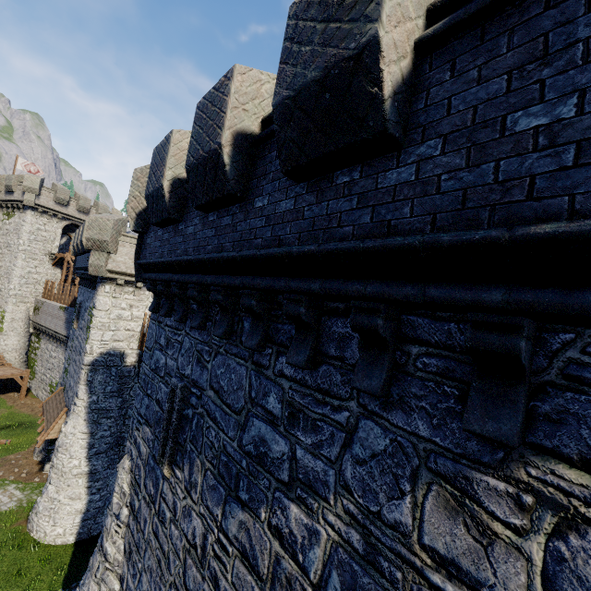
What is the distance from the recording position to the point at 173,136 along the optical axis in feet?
19.9

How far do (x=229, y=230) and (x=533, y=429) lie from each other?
4.17 m

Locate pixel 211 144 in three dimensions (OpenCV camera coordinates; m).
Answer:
(-1.23, -2.20, 4.30)

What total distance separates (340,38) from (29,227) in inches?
1677

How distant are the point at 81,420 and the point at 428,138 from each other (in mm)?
20321

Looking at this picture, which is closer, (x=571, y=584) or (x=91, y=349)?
(x=571, y=584)

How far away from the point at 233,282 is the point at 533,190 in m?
3.55

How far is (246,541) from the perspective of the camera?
3.93 m

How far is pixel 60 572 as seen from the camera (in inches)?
543

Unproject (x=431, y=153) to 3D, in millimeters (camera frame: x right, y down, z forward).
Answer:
(1048, -1091, 2273)

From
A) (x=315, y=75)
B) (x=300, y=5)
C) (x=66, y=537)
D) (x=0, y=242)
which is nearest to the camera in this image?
(x=315, y=75)

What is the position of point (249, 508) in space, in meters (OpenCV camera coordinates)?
(-0.61, 2.86, 3.97)

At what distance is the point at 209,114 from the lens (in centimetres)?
455

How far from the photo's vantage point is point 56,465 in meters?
15.8

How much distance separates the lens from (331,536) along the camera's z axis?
117 inches

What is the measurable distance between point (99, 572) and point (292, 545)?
764cm

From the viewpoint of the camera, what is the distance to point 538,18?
187 cm

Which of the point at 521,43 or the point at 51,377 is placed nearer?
the point at 521,43

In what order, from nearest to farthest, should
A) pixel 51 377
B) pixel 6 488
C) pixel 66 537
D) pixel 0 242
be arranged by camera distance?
1. pixel 66 537
2. pixel 6 488
3. pixel 51 377
4. pixel 0 242

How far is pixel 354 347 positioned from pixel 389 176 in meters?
1.68

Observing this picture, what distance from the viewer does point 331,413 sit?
3.21 meters

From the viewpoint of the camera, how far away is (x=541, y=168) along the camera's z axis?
1.74 m
